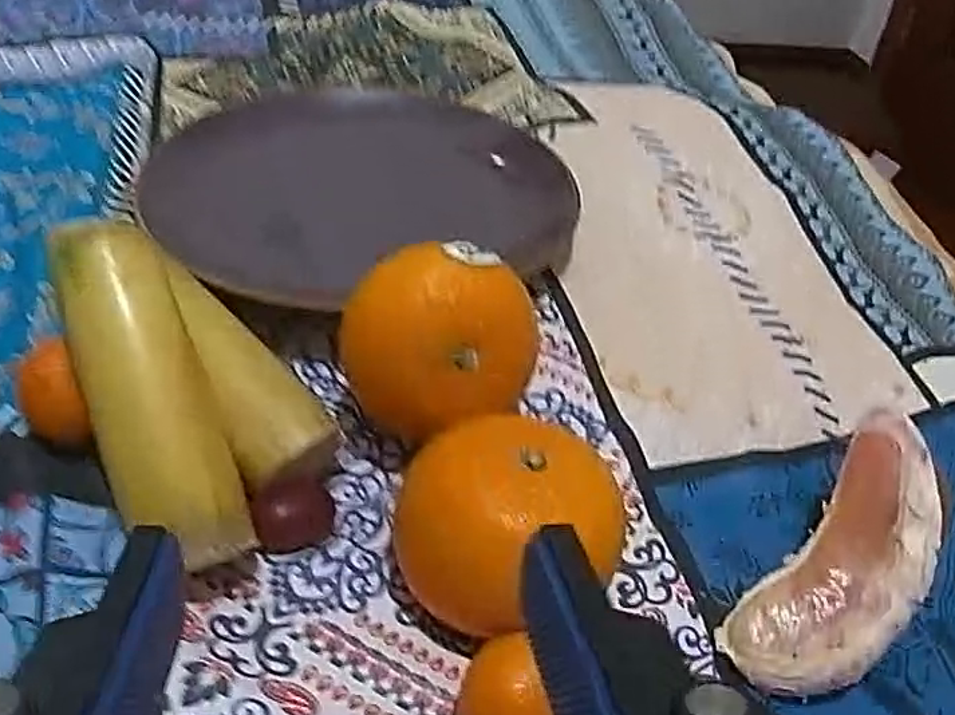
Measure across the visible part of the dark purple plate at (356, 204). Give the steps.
True size: about 19.2 cm
Edge pixels: (135, 200), (580, 200)
Size in pixels = 580 - 135 = 445 px
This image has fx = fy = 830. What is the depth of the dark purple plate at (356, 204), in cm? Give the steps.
Distance from the camera = focal length * true size / size in pixels = 830 * 19.2 / 445 = 35.8 cm
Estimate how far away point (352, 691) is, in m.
0.210
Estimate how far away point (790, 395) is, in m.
0.308
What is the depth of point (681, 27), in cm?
57.1
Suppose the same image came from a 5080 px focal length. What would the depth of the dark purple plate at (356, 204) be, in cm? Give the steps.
Distance from the camera = focal length * true size / size in pixels = 5080 * 19.2 / 445 = 219.2 cm
